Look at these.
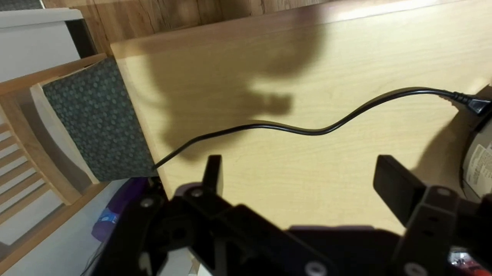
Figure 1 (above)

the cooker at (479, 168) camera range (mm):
358
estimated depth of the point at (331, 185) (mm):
507
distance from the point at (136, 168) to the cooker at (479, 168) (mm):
913
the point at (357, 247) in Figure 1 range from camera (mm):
88
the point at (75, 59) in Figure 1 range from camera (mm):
1184
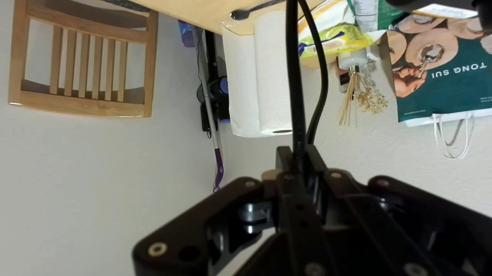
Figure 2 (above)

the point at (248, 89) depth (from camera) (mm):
707
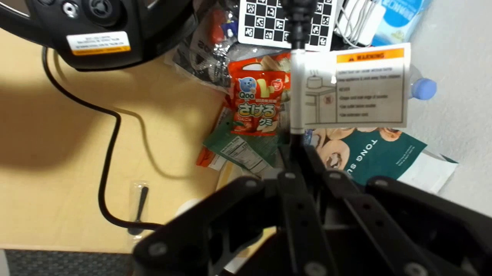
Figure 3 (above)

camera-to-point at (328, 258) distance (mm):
73
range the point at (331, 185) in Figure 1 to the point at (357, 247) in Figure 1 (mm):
437
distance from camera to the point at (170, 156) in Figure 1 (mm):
532
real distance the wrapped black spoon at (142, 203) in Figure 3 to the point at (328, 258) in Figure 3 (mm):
653
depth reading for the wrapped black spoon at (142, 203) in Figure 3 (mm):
657
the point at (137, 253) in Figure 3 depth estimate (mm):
83
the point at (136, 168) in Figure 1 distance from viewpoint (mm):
968
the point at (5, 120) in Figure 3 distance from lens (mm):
511
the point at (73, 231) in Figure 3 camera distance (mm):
633
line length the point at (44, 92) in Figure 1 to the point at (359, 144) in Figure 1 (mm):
982
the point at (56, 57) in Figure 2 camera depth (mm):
1041
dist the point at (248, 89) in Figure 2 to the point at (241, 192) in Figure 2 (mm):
610
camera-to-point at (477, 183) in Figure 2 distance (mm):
668
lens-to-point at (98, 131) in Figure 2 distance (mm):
1135
